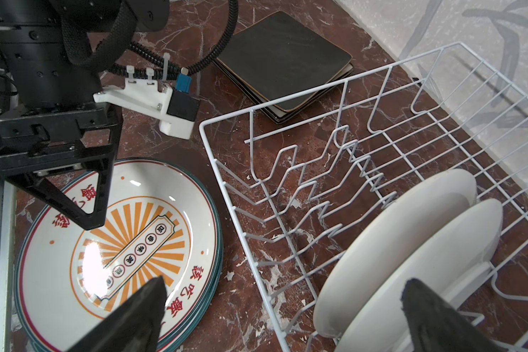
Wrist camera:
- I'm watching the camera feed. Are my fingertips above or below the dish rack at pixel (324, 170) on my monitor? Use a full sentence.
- The fingertips appear below the dish rack at pixel (324, 170) in the picture.
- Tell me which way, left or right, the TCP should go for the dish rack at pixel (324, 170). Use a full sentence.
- In the photo, the dish rack at pixel (324, 170) is found to the right of the gripper.
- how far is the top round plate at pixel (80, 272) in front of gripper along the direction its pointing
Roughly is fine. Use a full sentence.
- The top round plate at pixel (80, 272) lies ahead of the gripper tips, along the gripper axis, by 12 centimetres.
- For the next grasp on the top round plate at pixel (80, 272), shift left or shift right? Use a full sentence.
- To bring the tool in line with the top round plate at pixel (80, 272), nudge it left.
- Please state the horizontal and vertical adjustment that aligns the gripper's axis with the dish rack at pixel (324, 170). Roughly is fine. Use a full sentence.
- In the tool frame, pointing the fingers straight at the dish rack at pixel (324, 170) calls for a shift of 7 centimetres to the right and 11 centimetres down.
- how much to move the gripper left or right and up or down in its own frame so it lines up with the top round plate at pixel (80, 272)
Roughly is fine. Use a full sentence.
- The sideways and vertical offset from the gripper's axis to the top round plate at pixel (80, 272) is 22 centimetres to the left and 14 centimetres down.
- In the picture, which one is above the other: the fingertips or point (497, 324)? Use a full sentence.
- In the picture, the fingertips are above point (497, 324).
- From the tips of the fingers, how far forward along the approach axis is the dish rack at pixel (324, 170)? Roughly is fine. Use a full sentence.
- Only counting the approach direction, the dish rack at pixel (324, 170) is forward of the fingertip plane by 27 centimetres.
